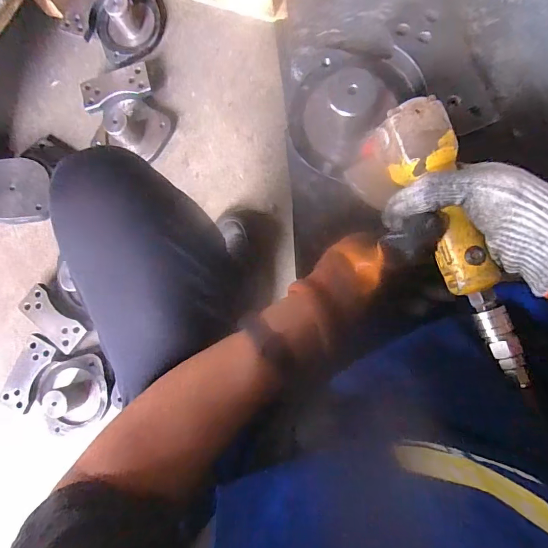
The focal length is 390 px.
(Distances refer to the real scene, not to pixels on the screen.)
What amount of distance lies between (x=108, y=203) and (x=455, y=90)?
355 mm

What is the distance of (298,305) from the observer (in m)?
0.315

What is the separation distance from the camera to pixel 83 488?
251mm

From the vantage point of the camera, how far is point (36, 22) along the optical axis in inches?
32.42

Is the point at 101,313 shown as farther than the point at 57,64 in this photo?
No

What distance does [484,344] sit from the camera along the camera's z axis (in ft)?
0.991

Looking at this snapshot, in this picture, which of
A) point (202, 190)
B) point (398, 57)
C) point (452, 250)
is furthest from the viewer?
point (202, 190)

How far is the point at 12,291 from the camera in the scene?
0.828 metres

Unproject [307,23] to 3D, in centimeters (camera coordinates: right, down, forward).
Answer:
(4.0, -30.7, 48.0)

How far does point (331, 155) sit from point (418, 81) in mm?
114

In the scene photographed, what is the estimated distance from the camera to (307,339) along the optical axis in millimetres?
309

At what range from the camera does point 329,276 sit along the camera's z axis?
31.8 cm

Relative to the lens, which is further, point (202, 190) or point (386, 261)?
point (202, 190)

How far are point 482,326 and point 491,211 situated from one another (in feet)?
0.293

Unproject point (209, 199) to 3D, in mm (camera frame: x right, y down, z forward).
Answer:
(-130, -148, 784)

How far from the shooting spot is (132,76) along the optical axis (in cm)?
79.2

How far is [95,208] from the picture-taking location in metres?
0.313

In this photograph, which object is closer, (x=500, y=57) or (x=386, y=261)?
(x=386, y=261)

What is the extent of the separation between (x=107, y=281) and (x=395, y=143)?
0.872 ft

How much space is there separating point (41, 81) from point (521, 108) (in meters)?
0.917

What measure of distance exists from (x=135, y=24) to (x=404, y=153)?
0.781m

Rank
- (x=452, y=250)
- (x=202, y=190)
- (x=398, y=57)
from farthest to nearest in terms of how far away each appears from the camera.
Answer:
(x=202, y=190)
(x=398, y=57)
(x=452, y=250)

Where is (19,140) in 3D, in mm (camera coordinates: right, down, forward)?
(-545, -285, 842)
